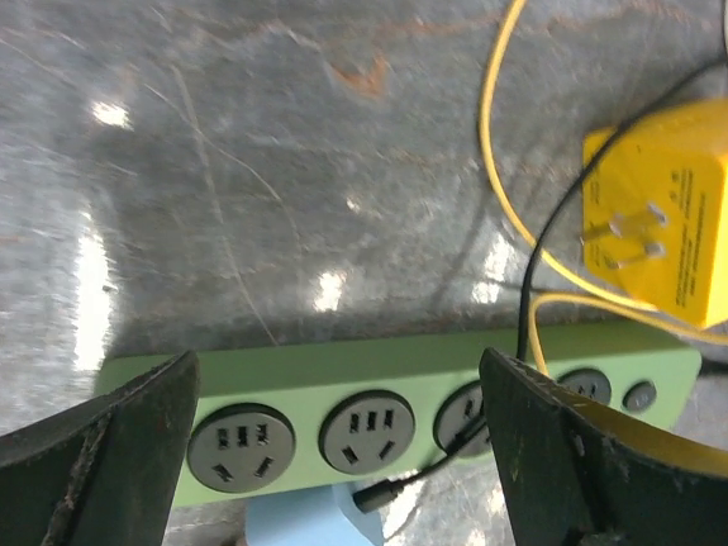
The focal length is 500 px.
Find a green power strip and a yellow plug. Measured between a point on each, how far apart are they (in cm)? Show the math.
Green power strip: pixel (301, 381), depth ≈ 17.0 cm
Yellow plug: pixel (661, 236), depth ≈ 16.8 cm
Gap across the image ≈ 13.3 cm
Depth gap = 17.0 − 16.8 = 0.2 cm
Distance = √(gap across the image² + depth gap²) = √(13.3² + 0.2²) = 13.3 cm
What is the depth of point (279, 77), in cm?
15.2
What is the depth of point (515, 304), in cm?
21.4
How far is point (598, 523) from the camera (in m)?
0.08
